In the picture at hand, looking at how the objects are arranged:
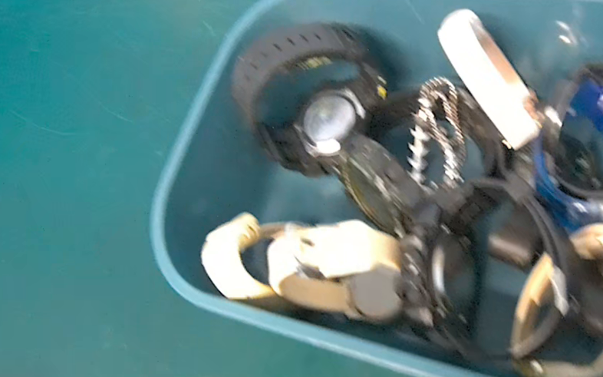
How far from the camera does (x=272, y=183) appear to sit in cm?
31.3

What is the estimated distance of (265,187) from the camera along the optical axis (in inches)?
12.20

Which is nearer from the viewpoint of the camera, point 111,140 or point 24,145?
point 111,140

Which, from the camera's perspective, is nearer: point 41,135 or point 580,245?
point 580,245

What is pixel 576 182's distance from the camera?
0.21 m

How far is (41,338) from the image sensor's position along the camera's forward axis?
352 mm

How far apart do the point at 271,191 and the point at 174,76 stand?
0.14 metres

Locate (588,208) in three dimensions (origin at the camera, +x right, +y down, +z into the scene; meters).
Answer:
(0.120, 0.006, 0.197)

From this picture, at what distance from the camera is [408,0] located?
0.873ft

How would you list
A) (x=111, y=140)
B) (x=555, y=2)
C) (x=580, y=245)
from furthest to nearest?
1. (x=111, y=140)
2. (x=555, y=2)
3. (x=580, y=245)

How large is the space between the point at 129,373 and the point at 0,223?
15.9 centimetres

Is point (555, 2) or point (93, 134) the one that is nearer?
point (555, 2)

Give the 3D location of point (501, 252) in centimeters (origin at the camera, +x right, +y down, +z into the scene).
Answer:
(9.3, 2.7, 22.8)

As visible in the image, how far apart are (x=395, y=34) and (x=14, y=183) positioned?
0.29 m

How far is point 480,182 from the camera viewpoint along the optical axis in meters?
0.21

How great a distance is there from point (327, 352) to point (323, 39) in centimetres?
14.4

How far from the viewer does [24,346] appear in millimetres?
355

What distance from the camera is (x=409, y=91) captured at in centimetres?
28.2

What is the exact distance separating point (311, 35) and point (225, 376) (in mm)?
168

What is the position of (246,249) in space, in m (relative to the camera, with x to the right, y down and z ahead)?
(-0.022, 0.027, 0.248)

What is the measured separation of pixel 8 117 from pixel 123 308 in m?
0.20

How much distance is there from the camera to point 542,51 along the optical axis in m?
0.24

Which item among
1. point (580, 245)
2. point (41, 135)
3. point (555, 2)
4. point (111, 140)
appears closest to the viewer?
point (580, 245)
